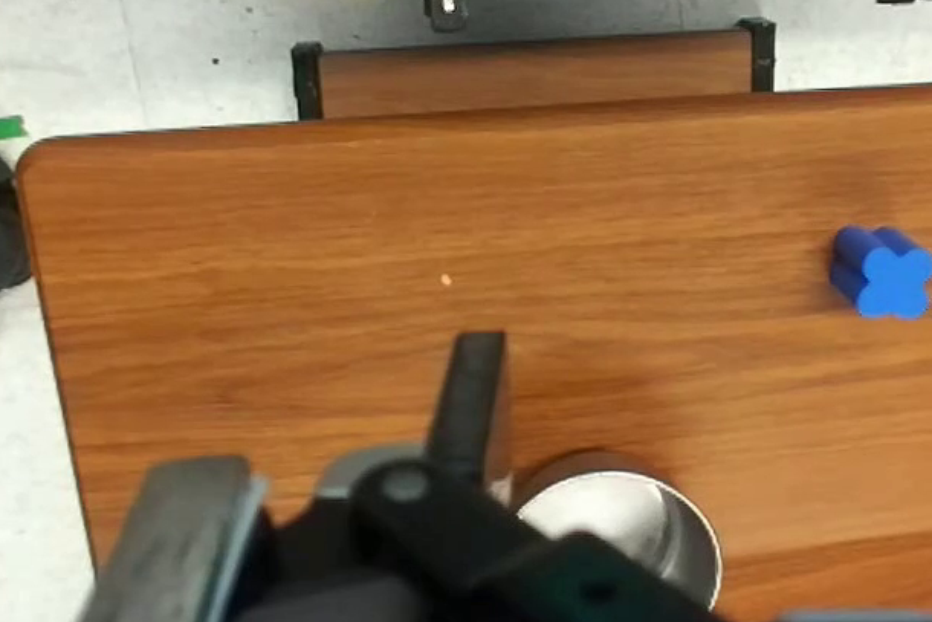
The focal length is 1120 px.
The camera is 20.3 inches above the table.
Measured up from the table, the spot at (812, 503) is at 0.0 inches.
